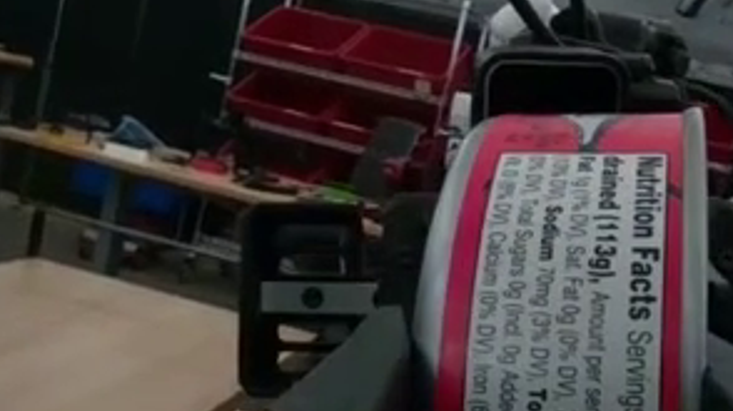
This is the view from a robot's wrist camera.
how far between the point at column 529, row 190 and the point at column 457, row 277
(in mm) Answer in a sentence.
The estimated distance from the point at column 457, row 277 to the point at column 529, row 190 is 14 millimetres.

Quick one: depth of the point at column 529, row 190? (in mm) Answer in a sentence.
The point at column 529, row 190 is at a depth of 98 millimetres.

Is the point at column 457, row 277 in excess of 50 millimetres from the lens?
yes

Tell me the distance between the camera and the point at column 552, row 399. (in mm) Answer in a sentence.
The depth of the point at column 552, row 399 is 86 millimetres.

